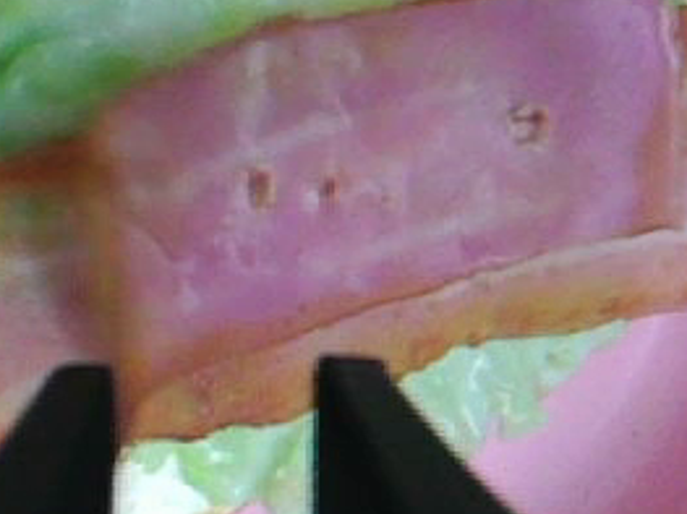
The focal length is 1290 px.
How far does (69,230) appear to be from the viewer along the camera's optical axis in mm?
165

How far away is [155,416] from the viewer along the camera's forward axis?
17.7 centimetres

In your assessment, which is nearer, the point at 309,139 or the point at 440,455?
the point at 440,455

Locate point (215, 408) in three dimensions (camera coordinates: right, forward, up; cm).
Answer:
(-1.8, 18.1, -2.1)

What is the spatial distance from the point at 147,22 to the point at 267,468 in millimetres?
68

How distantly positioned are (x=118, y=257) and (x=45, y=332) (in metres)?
0.014

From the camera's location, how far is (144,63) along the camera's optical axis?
16.9 centimetres

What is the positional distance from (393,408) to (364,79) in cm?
8.0

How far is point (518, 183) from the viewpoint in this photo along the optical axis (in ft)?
0.633

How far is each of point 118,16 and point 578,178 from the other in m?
0.074

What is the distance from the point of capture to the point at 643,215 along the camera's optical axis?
204 millimetres

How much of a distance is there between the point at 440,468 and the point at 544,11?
0.104 m

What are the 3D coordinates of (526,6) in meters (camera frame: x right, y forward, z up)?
(0.026, 0.186, 0.036)

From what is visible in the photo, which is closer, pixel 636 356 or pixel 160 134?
pixel 160 134

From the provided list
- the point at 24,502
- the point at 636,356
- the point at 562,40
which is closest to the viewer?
the point at 24,502

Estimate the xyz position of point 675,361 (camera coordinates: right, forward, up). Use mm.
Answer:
(57, 238, -18)

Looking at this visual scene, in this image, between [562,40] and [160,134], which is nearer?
[160,134]

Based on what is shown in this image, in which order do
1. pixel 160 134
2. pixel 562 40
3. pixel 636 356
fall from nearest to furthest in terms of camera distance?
1. pixel 160 134
2. pixel 562 40
3. pixel 636 356

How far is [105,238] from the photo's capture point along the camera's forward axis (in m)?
0.167

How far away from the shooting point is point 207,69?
0.556 ft

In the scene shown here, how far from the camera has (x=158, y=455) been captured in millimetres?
187

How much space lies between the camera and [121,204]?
167mm
